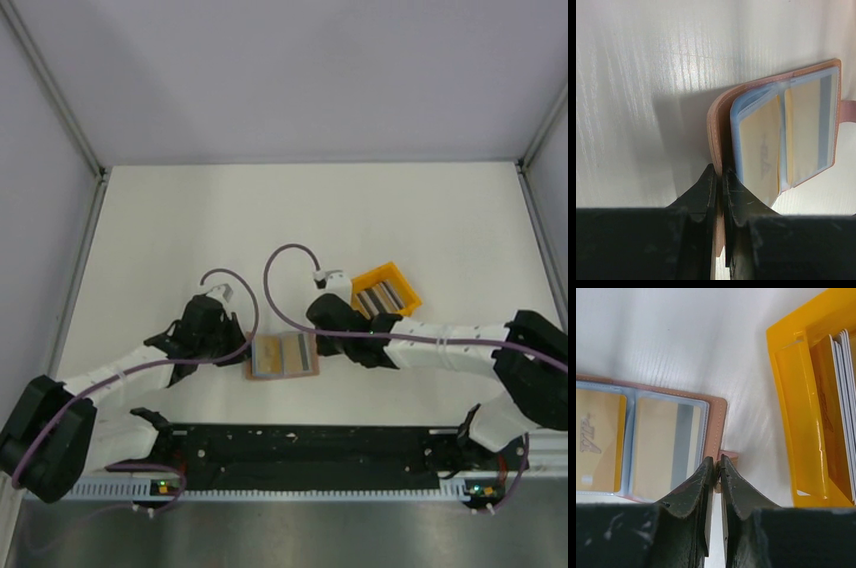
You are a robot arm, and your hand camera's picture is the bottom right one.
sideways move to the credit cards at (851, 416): 7 cm right
